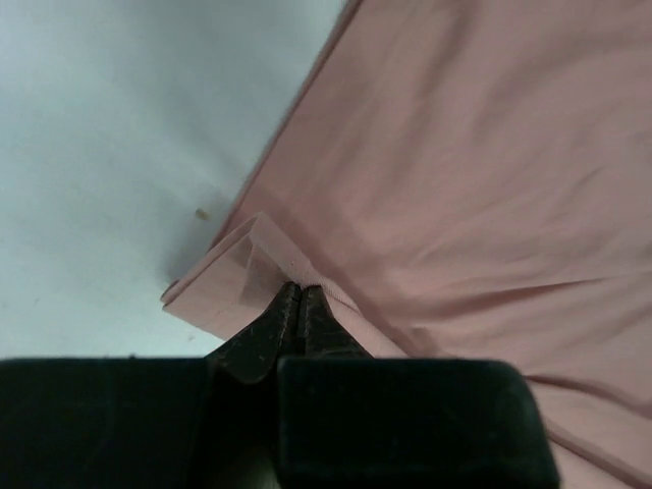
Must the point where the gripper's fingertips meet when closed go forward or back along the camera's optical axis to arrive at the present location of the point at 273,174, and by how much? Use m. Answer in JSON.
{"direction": "forward", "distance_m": 0.036}

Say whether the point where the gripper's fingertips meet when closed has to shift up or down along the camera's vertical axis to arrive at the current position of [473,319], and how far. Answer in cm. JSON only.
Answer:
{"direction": "down", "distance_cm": 2.4}

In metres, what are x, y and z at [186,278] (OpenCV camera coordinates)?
(-0.063, 0.015, 0.193)

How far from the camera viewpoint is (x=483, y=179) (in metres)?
0.190

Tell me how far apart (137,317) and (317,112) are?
0.491 ft

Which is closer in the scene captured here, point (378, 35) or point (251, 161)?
point (378, 35)

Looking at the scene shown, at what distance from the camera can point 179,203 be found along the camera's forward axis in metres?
0.191

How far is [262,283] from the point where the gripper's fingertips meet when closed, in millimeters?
29

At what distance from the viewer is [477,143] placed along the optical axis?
18.2 centimetres

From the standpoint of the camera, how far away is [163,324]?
0.744 feet

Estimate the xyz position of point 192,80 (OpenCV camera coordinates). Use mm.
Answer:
(-52, -69, 165)

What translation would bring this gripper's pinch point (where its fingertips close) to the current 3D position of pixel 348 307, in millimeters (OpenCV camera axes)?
(21, 14, 61)

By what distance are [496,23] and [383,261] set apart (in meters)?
0.115

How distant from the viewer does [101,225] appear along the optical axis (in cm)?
19.5

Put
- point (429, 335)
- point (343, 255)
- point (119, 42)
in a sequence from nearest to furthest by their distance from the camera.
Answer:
1. point (119, 42)
2. point (343, 255)
3. point (429, 335)

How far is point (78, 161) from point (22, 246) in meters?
0.059

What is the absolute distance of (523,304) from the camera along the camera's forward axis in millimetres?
227

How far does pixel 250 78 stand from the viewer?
16.5 centimetres

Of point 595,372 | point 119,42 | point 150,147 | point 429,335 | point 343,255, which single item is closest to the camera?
point 119,42

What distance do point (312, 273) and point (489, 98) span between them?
4.31 inches

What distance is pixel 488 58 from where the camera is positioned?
165 millimetres

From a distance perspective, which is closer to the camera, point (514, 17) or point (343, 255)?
point (514, 17)

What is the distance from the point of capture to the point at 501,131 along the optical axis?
18.0cm

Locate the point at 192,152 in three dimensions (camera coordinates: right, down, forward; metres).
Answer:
(-0.057, -0.043, 0.179)

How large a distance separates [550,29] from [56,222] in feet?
0.777
